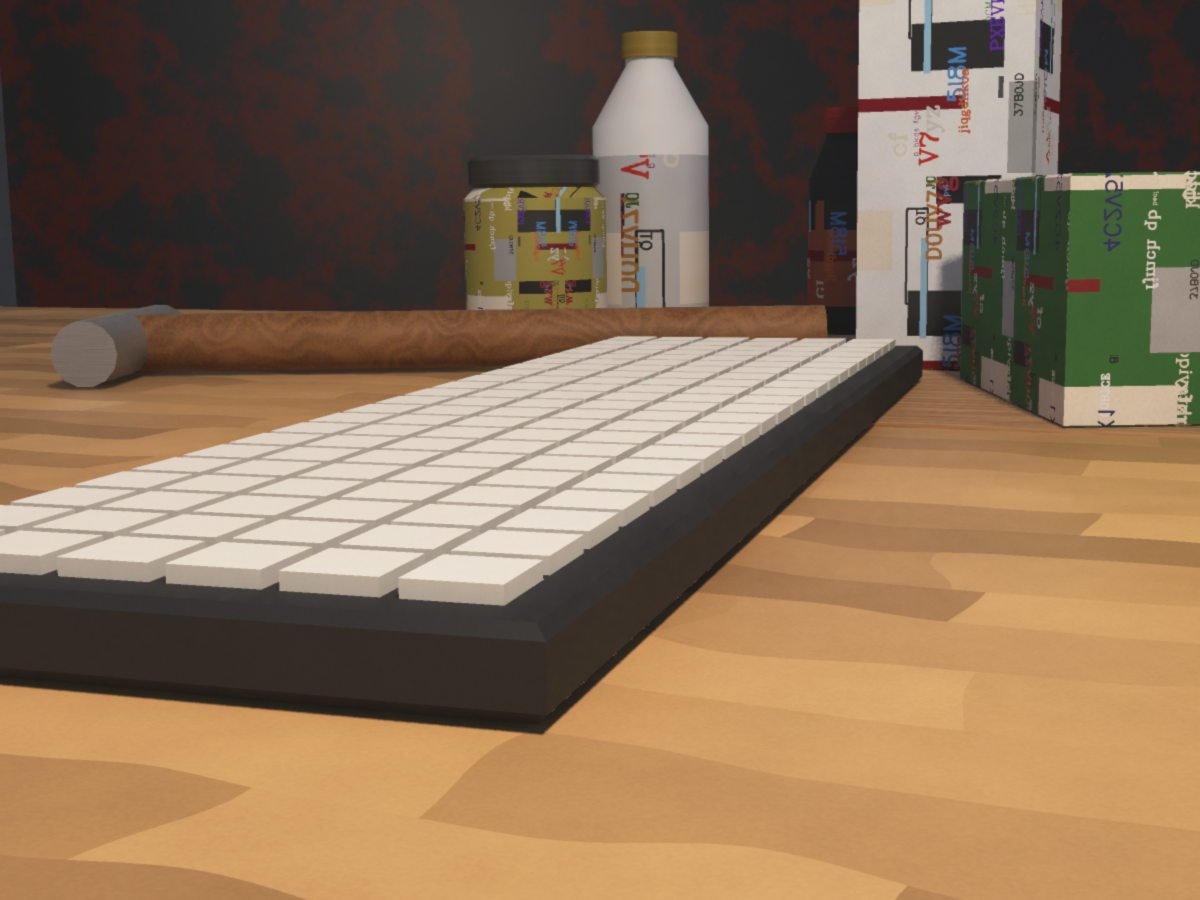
[request] I need the actual distance from the keyboard at pixel [452, 484] to the hammer at pixel [388, 337], not the on-screen one. I need it in centimetres. Answer in a sentence.
[reply] The distance separating the keyboard at pixel [452, 484] and the hammer at pixel [388, 337] is roughly 38.5 cm.
[request] Is the hammer at pixel [388, 337] less than 40 cm out from the lens?
[reply] No.
[request] the camera and the box at pixel [1085, 296] more than 70 cm apart?
[reply] No.
